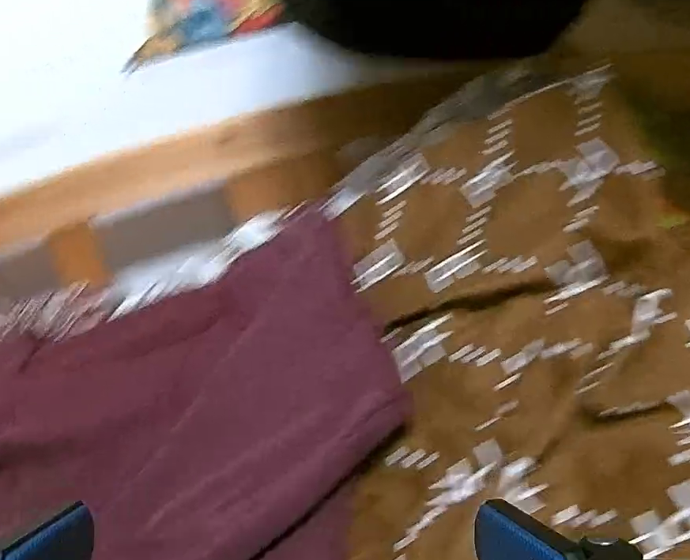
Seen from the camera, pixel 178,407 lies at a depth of 34.4 cm.
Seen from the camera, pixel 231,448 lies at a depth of 30.4 cm.
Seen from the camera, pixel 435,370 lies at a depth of 32.0 cm.
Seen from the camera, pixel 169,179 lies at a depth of 55.9 cm.
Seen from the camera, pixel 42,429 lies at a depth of 34.3 cm.
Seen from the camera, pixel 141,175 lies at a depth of 55.2 cm.
